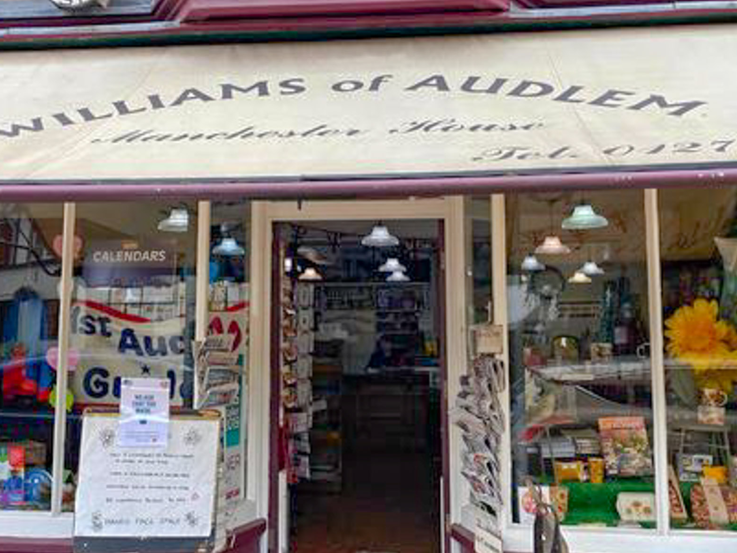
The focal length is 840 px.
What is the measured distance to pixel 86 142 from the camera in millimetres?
3966

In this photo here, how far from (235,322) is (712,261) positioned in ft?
10.3

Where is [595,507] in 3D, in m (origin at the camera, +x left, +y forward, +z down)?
(-1.39, 5.29, 1.41)

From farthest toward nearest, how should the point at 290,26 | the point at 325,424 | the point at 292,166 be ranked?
1. the point at 325,424
2. the point at 290,26
3. the point at 292,166

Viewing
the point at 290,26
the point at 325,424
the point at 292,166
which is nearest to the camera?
the point at 292,166

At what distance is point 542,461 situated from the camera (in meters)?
5.42

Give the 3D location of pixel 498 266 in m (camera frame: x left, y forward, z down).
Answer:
(-0.83, 5.37, -0.07)

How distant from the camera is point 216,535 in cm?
496

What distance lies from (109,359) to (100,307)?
1.16 feet

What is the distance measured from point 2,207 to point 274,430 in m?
2.44

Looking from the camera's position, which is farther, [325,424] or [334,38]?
[325,424]

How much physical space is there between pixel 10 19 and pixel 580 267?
408 cm

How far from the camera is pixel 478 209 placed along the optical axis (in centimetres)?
556

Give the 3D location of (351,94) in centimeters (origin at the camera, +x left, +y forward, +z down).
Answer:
(9, 434, -96)

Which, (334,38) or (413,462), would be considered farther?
(413,462)

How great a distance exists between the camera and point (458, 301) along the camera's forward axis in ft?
18.9

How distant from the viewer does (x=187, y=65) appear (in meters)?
4.82

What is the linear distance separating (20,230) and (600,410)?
4020 millimetres

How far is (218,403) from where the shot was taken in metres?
5.57

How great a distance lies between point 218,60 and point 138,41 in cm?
61

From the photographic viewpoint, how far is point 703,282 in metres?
5.30

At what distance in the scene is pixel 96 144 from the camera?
393 centimetres

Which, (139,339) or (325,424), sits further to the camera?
(325,424)
